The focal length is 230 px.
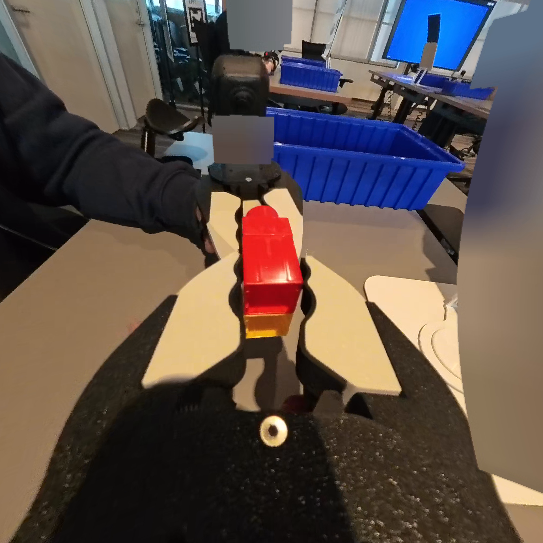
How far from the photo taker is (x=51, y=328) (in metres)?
0.22

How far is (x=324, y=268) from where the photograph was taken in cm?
11.5

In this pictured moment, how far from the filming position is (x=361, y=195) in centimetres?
45.8

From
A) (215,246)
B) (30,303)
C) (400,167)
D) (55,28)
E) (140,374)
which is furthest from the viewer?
(55,28)

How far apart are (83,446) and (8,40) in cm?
277.4

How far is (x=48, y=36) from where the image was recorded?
5.793ft

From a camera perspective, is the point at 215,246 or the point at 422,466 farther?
the point at 215,246

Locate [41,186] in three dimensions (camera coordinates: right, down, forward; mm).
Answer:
(-330, -122, 326)

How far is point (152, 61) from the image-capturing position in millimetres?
3174

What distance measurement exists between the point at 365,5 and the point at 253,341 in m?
7.48

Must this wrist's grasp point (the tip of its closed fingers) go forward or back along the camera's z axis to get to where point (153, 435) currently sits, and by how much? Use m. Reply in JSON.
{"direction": "back", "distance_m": 0.096}

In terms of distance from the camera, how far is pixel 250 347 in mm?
234

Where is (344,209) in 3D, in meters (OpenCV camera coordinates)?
(0.146, -0.125, 0.458)

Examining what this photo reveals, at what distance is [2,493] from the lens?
146 millimetres

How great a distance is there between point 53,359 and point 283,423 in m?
0.26

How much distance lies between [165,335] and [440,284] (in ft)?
1.24

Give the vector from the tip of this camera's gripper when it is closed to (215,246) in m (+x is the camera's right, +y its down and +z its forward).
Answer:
(-0.044, -0.011, 0.031)

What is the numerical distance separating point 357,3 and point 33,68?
6.21m

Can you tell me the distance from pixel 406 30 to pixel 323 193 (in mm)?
6179

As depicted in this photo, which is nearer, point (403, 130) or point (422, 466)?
point (422, 466)

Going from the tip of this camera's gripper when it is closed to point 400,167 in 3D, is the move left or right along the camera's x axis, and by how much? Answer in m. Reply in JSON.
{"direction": "right", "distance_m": 0.232}

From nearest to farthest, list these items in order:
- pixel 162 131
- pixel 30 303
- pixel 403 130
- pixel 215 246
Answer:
pixel 215 246, pixel 30 303, pixel 162 131, pixel 403 130

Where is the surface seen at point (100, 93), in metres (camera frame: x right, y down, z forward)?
(-1.760, -1.836, 2.345)

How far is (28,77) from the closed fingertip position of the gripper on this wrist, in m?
0.42

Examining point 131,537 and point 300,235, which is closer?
point 131,537

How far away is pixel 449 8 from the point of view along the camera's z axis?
4.00m

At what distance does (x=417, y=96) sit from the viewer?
2728 mm
